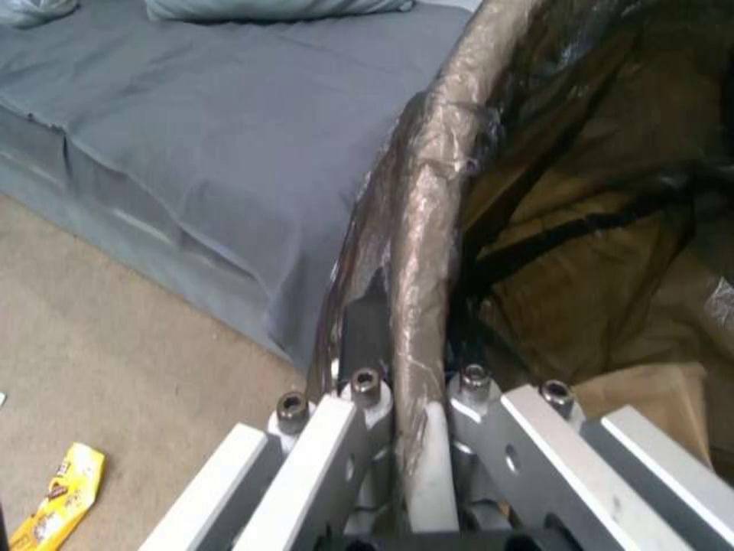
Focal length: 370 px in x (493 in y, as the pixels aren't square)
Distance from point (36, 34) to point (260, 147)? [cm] Approx. 79.6cm
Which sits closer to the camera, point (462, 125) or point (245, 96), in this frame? Point (462, 125)
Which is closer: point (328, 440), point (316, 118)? Point (328, 440)
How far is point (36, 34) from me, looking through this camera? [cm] Approx. 89.3cm
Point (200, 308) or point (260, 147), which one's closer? Point (260, 147)
